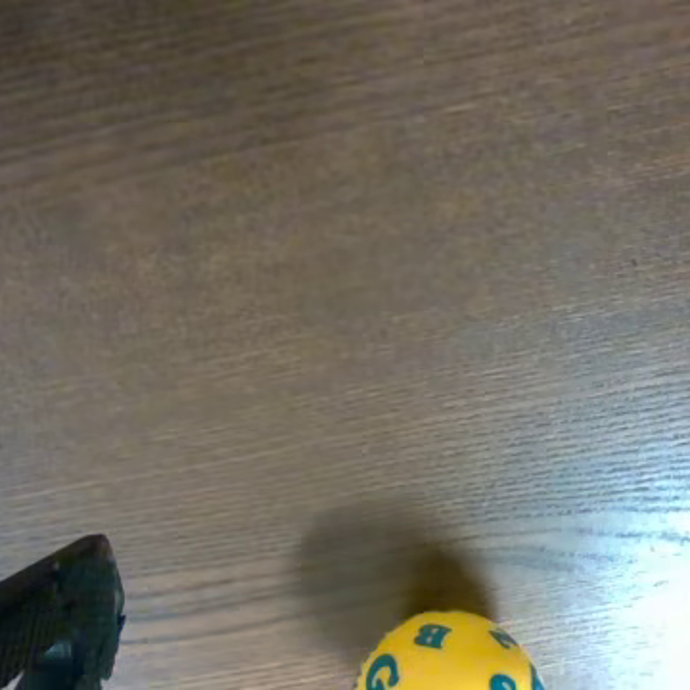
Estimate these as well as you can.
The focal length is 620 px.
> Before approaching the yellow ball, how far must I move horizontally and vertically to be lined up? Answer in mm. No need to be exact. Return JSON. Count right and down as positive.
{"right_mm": 9, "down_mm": 97}
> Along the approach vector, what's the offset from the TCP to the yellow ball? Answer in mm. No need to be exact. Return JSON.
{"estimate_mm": 64}
